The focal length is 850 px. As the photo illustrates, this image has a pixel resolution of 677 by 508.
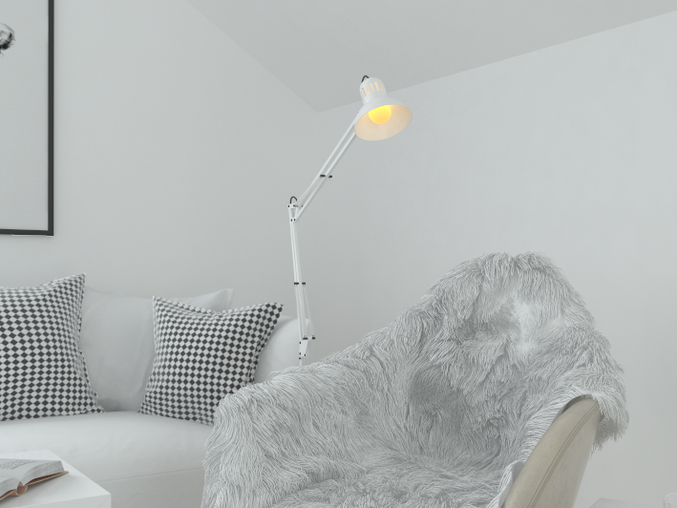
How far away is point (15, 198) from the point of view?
3136mm

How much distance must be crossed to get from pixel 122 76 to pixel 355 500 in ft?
7.58

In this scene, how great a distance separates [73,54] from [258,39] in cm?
73

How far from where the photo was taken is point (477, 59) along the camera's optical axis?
2.89 m

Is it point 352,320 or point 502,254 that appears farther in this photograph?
point 352,320

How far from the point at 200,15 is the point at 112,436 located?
1897mm

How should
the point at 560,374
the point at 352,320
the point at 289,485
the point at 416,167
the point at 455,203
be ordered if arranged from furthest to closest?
the point at 352,320, the point at 416,167, the point at 455,203, the point at 560,374, the point at 289,485

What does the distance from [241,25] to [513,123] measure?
4.22ft

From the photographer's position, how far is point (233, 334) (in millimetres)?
2630

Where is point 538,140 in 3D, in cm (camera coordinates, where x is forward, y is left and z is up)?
(268, -63, 36)

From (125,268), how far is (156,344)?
72 centimetres

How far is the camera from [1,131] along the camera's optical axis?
312 cm

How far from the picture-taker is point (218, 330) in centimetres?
264

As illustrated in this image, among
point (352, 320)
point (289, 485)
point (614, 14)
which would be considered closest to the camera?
point (289, 485)

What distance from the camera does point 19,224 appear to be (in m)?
3.14

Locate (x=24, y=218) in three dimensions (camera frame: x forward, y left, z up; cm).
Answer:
(315, 115, 13)

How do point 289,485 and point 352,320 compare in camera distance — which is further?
point 352,320

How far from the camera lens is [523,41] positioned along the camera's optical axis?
269 cm

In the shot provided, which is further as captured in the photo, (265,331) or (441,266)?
(441,266)

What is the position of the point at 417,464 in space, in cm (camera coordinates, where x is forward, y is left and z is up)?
(186, -18, -47)

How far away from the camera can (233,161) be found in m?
3.61

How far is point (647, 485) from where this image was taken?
2.30 metres

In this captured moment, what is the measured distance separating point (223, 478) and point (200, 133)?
2163 millimetres
